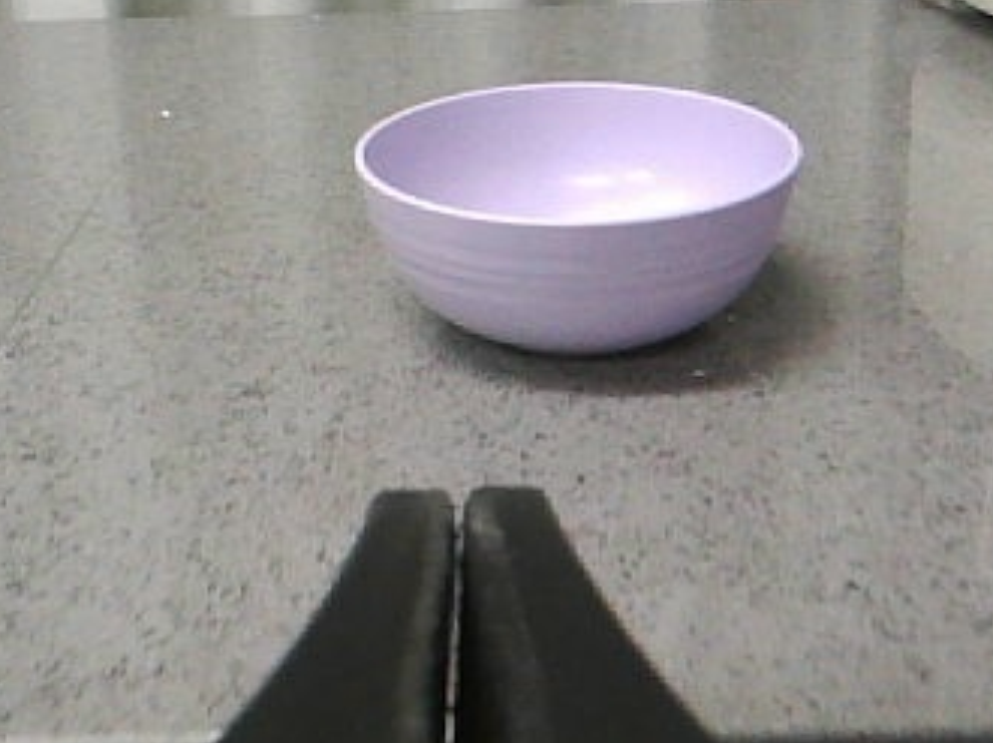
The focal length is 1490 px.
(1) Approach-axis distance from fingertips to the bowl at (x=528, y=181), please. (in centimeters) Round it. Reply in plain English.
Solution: In the gripper's forward direction, the gap from the tips to the bowl at (x=528, y=181) measures 38 centimeters.
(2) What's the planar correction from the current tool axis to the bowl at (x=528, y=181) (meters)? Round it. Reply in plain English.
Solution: To center the bowl at (x=528, y=181) on the tool axis, the gripper moves 0.03 meters to the right and 0.10 meters down.
